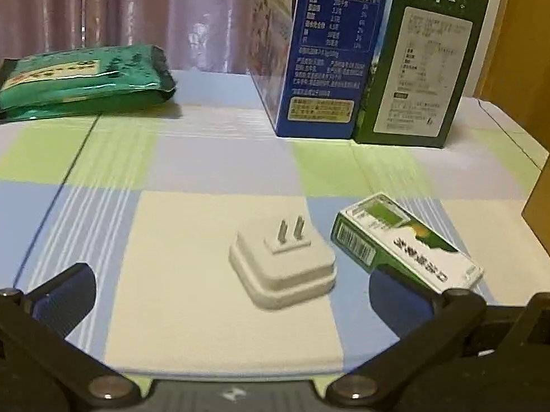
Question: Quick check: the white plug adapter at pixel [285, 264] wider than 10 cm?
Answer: No.

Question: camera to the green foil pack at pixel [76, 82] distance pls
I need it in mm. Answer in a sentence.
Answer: The distance between the lens and the green foil pack at pixel [76, 82] is 429 mm.

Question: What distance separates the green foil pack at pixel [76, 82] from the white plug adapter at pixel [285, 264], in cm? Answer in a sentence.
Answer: The direct distance between the green foil pack at pixel [76, 82] and the white plug adapter at pixel [285, 264] works out to 30.5 cm.

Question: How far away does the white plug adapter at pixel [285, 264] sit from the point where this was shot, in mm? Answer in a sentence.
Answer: The camera is separated from the white plug adapter at pixel [285, 264] by 265 mm.

